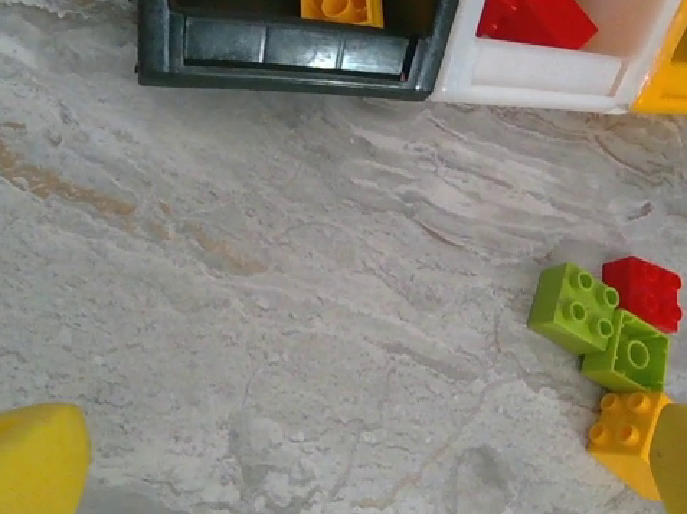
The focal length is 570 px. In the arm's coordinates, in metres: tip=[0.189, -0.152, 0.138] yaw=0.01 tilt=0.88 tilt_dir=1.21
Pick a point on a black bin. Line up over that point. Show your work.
Black bin: pixel (283, 51)
Where the gripper would land: (225, 434)
Gap right in the picture ≈ 0.001 m
Gap up in the picture ≈ 0.137 m
Picture right, in the arm's axes = (cos(yaw), sin(yaw)) = (cos(0.01), sin(0.01)) = (1.000, 0.010)
Picture up, in the arm's axes = (-sin(yaw), cos(yaw)) = (-0.010, 1.000)
Move = gap right · picture right + gap up · picture up = 0.001 · (1.000, 0.010) + 0.137 · (-0.010, 1.000) = (0.000, 0.137) m
Goal = tip + move = (0.189, -0.152) + (0.000, 0.137) = (0.189, -0.015) m
Distance to move = √(0.000² + 0.137²) = 0.137 m
Lined up to begin with (within 0.02 m)? 0.137 ≥ 0.02, so no
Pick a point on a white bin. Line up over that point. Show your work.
White bin: pixel (549, 72)
Where the gripper would land: (225, 434)
Gap right in the picture ≈ 0.129 m
Gap up in the picture ≈ 0.161 m
Picture right, in the arm's axes = (cos(yaw), sin(yaw)) = (cos(0.01), sin(0.01)) = (1.000, 0.010)
Picture up, in the arm's axes = (-sin(yaw), cos(yaw)) = (-0.010, 1.000)
Move = gap right · picture right + gap up · picture up = 0.129 · (1.000, 0.010) + 0.161 · (-0.010, 1.000) = (0.127, 0.162) m
Goal = tip + move = (0.189, -0.152) + (0.127, 0.162) = (0.316, 0.010) m
Distance to move = √(0.127² + 0.162²) = 0.206 m
Lined up to begin with (within 0.02 m)? 0.206 ≥ 0.02, so no
